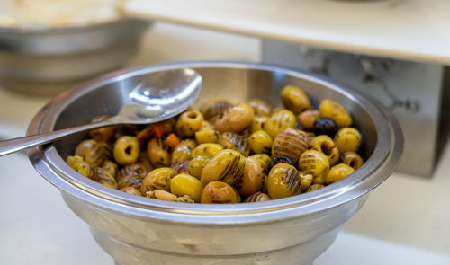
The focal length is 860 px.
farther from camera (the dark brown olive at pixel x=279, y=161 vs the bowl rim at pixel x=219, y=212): dark brown olive
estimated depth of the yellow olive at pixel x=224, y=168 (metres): 0.545
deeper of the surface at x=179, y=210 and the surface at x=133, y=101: surface at x=133, y=101
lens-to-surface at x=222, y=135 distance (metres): 0.617
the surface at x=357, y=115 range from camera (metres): 0.632
